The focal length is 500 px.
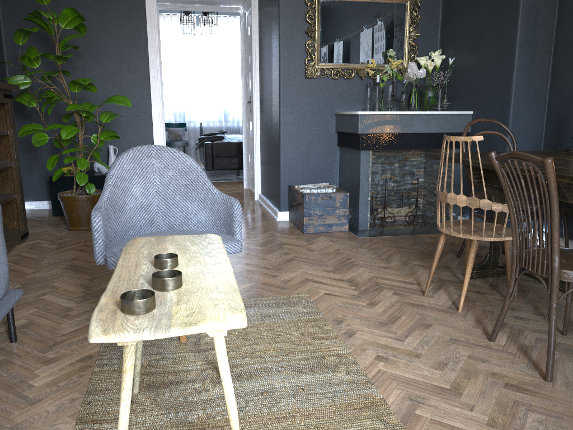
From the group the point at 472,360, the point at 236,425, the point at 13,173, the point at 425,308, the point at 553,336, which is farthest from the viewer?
the point at 13,173

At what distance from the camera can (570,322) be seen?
2311mm

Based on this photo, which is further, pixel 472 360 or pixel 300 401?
pixel 472 360

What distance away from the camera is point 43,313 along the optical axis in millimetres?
2436

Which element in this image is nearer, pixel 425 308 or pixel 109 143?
pixel 425 308

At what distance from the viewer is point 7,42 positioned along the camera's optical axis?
4803 mm

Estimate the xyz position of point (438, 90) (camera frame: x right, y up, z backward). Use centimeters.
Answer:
(129, 112, -420)

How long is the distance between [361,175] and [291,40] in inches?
52.2

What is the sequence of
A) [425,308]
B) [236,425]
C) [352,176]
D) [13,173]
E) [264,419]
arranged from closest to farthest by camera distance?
[236,425], [264,419], [425,308], [13,173], [352,176]

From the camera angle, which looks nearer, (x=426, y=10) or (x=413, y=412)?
(x=413, y=412)

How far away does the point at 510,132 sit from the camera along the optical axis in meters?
3.28

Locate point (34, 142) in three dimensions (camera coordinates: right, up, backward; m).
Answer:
(-2.03, 0.65, -3.99)

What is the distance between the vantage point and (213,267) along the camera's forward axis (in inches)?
52.8

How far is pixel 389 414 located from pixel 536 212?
2282 millimetres

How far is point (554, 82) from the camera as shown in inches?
142

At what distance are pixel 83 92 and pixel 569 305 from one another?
15.4 ft

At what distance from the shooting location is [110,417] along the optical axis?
62.5 inches

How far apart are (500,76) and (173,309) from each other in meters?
3.48

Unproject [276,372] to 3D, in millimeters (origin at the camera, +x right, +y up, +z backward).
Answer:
(-37, -561, -1862)

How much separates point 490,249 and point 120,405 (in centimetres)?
244

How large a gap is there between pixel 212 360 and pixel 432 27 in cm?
380

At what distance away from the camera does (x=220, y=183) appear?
23.1 ft

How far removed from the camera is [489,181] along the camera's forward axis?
9.04 feet
